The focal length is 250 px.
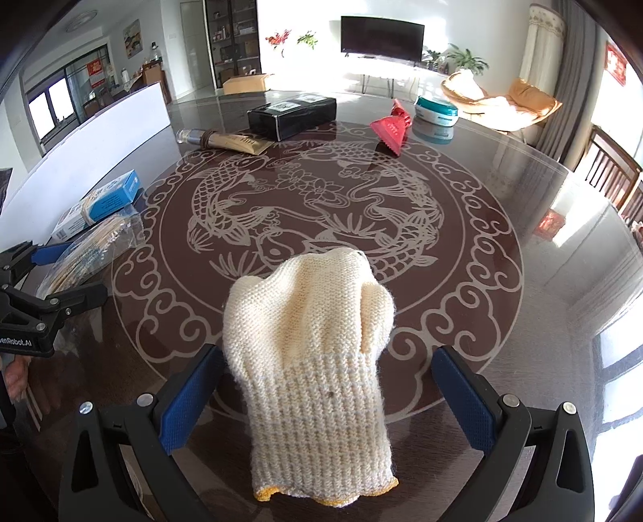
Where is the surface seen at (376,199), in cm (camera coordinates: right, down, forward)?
(3.9, -5.9, 18.3)

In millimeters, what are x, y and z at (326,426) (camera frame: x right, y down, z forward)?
(0, 49, 70)

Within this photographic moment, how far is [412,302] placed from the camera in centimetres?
13.2

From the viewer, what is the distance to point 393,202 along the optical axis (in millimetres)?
181

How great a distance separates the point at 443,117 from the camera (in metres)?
0.287

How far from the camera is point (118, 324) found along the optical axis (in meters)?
0.120

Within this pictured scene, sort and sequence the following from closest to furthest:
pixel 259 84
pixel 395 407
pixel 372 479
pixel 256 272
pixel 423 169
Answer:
pixel 372 479
pixel 395 407
pixel 256 272
pixel 423 169
pixel 259 84

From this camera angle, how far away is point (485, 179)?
0.214m

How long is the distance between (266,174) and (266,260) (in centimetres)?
10.2

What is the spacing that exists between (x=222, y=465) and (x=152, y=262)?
5.63 inches

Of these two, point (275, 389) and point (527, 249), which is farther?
point (527, 249)

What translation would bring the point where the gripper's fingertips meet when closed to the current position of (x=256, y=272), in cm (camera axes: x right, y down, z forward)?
(-4.3, -3.9, 1.5)

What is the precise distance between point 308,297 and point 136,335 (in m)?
0.117

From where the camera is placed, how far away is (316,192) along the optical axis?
188 millimetres

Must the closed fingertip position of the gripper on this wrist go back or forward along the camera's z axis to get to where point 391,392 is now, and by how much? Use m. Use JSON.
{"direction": "back", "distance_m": 0.025}

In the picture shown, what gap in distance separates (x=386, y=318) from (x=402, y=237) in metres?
0.086

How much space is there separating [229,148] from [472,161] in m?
0.285

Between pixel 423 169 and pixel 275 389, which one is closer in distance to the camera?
pixel 275 389

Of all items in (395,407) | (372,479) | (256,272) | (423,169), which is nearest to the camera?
(372,479)

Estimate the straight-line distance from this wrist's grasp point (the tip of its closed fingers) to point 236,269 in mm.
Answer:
71

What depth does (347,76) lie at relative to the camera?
1.964 metres

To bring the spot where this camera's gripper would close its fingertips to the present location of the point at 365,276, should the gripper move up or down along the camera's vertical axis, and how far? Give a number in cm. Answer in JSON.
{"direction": "up", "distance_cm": 3.6}

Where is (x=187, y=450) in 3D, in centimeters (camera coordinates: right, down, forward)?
(-6.8, 8.5, 8.4)

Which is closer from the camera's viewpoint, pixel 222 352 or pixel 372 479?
pixel 372 479

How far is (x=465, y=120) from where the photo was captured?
341 mm

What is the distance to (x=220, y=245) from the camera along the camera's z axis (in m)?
0.157

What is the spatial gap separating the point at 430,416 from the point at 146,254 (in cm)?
21.3
